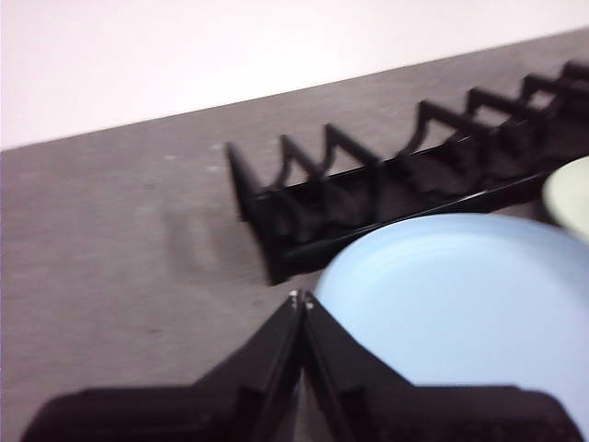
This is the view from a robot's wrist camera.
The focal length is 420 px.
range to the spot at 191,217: 42.7 cm
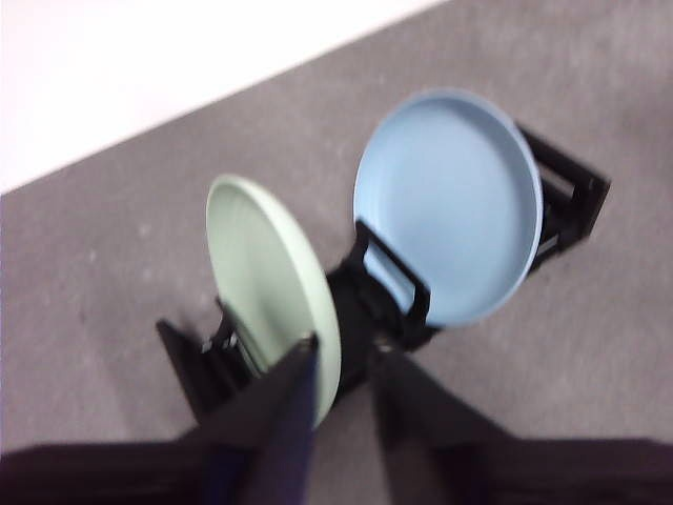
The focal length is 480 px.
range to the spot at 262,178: 61.6 cm
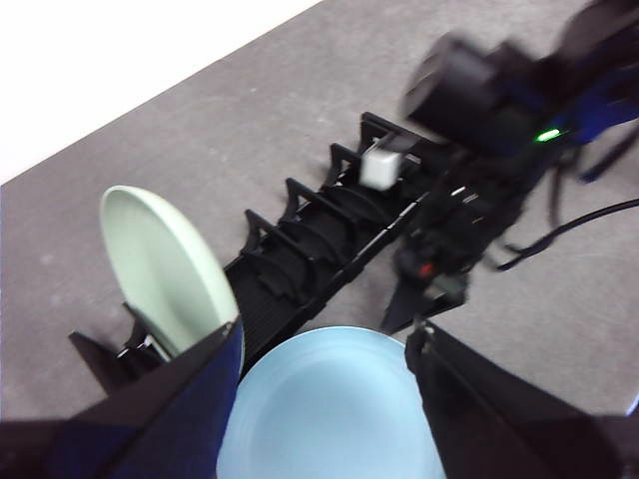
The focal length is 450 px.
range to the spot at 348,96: 71.6 cm
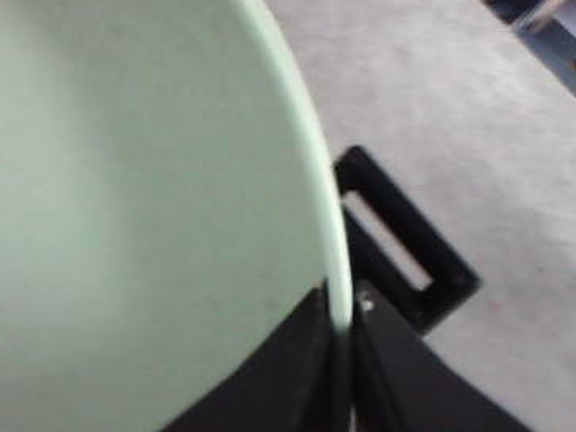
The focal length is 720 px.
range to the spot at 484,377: 51.0 cm
